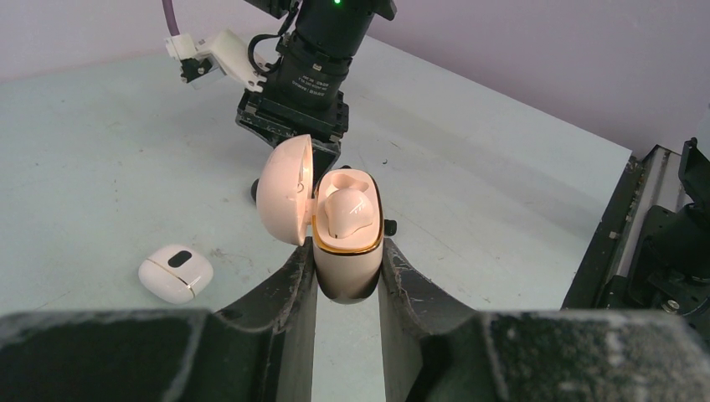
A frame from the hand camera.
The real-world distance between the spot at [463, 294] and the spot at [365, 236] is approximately 257 millimeters.
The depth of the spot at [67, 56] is 528 millimeters.
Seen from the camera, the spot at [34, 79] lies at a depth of 498 millimeters.
